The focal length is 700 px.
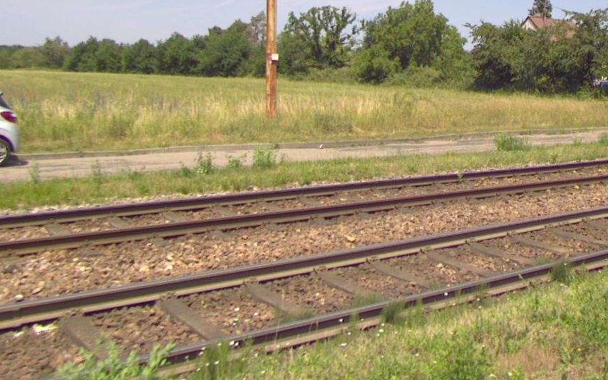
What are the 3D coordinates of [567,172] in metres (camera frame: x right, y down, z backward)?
(5.43, -0.32, -13.99)

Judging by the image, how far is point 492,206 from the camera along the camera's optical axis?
9697 millimetres

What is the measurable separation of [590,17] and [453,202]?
50.7 meters

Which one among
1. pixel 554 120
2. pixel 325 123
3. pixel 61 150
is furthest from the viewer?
pixel 554 120

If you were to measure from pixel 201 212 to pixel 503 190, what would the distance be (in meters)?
4.79

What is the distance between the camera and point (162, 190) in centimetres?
1079

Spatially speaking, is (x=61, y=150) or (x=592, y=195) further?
(x=61, y=150)

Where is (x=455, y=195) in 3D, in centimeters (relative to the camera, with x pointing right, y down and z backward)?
(230, 9, -1051)

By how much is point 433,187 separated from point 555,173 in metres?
3.54

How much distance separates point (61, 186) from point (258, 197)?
2.70 metres

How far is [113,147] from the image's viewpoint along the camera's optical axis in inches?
685

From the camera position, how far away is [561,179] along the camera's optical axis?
39.0 feet

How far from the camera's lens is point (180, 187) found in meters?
10.9

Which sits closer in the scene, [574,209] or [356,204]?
[574,209]

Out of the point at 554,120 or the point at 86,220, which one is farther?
the point at 554,120

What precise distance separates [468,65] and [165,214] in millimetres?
60988

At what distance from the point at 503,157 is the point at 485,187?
4.12 meters

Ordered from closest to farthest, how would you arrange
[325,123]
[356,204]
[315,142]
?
1. [356,204]
2. [315,142]
3. [325,123]

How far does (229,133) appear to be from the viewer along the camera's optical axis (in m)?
19.7

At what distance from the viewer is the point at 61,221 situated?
29.5 ft

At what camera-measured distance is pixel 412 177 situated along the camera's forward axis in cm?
1200

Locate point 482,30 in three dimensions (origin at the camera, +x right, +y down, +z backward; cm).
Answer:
(1689, -1441, -6373)

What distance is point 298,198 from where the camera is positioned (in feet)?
35.1
